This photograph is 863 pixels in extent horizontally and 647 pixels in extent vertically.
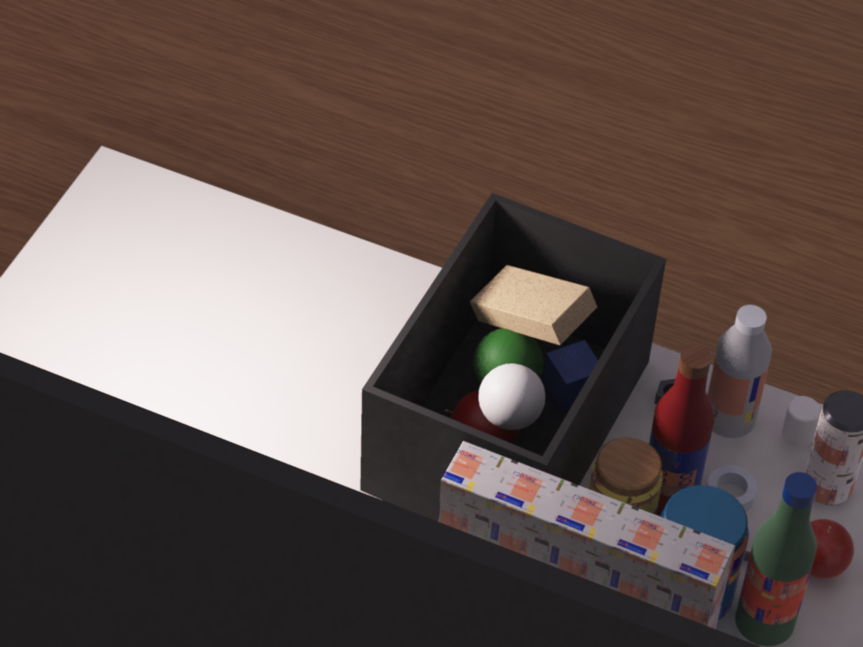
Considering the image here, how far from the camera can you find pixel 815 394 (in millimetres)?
3708

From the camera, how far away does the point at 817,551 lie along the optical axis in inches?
90.59

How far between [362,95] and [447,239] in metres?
0.372

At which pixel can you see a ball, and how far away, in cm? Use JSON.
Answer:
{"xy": [512, 397], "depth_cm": 228.6}

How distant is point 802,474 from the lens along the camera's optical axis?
213.6cm

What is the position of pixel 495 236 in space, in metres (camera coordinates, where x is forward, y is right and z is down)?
(2.472, 0.068, -0.093)

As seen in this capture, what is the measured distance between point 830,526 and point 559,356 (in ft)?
1.127

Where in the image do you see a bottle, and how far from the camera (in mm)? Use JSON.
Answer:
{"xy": [779, 566], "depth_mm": 2180}

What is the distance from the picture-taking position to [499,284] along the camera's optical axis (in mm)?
2391

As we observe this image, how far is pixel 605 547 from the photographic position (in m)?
2.141

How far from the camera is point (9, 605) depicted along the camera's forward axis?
6.596 ft

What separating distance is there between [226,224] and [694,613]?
0.773m

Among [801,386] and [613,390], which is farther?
[801,386]

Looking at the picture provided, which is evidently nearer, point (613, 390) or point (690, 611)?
point (690, 611)

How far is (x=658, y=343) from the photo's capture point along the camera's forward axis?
3.766 meters

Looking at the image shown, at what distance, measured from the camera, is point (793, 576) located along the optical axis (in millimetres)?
2191

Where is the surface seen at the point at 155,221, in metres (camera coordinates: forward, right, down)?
(2.623, -0.315, -0.117)

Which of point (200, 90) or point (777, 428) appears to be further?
point (200, 90)

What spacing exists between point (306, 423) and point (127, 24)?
1.930 m
